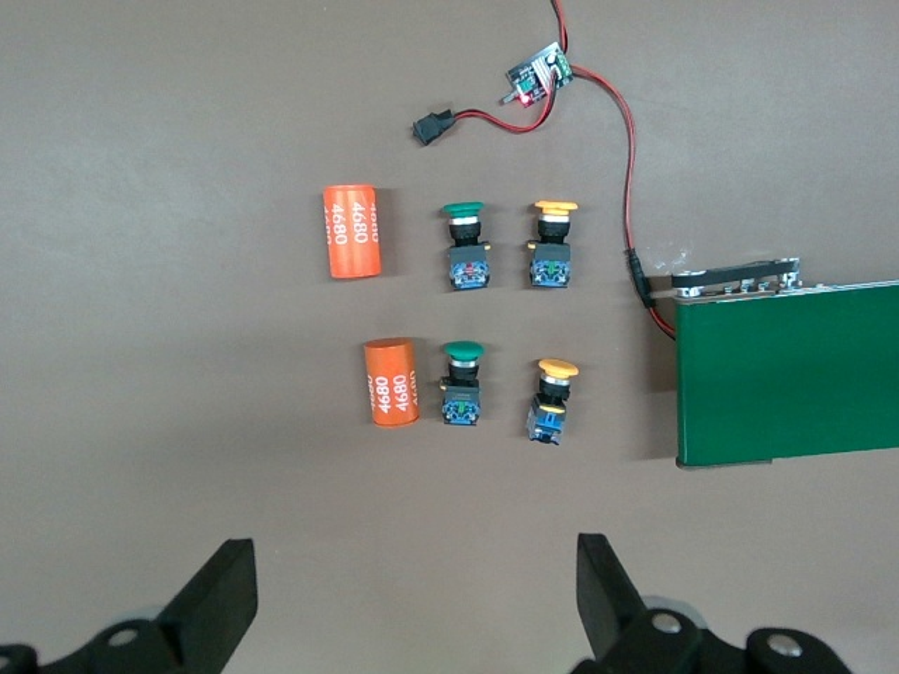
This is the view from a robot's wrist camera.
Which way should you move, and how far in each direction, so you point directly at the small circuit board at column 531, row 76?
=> right by 0.079 m, up by 0.271 m
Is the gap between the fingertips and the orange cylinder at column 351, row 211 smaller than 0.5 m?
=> yes
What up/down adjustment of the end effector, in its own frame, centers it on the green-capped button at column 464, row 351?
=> up by 0.023 m
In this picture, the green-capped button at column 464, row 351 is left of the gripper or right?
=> right
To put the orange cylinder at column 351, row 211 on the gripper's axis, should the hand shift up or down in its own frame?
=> up
